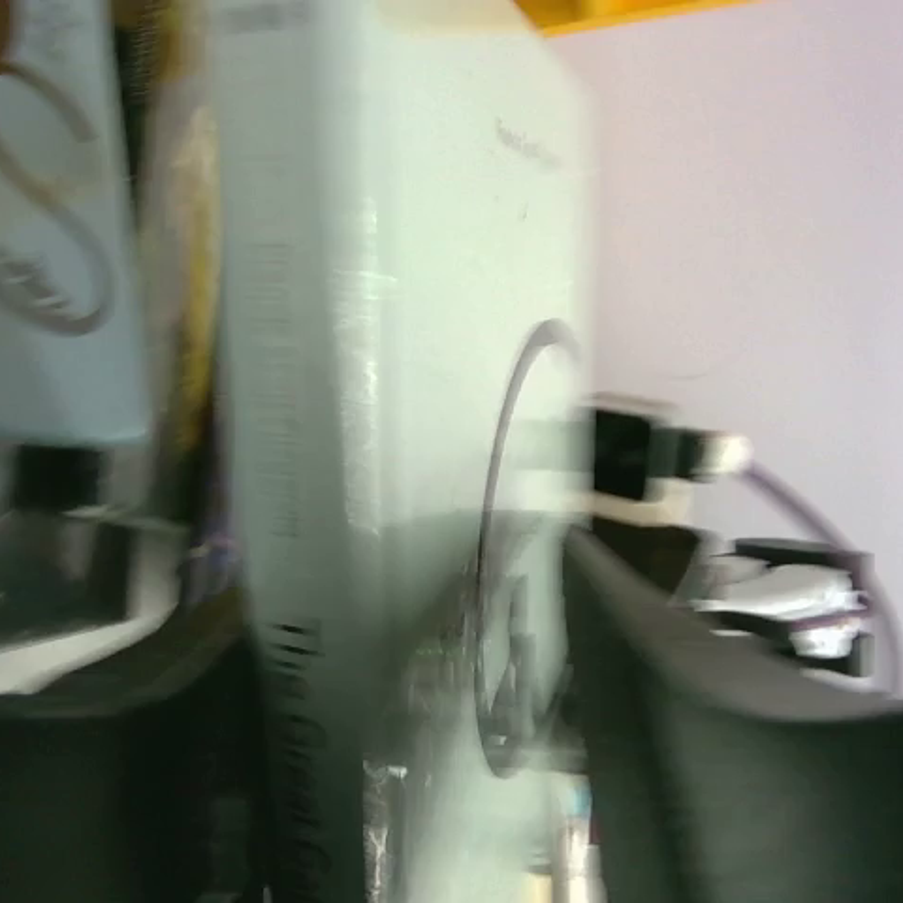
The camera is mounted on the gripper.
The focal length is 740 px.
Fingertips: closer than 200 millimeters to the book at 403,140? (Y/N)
Y
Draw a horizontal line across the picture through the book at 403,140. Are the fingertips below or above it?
below
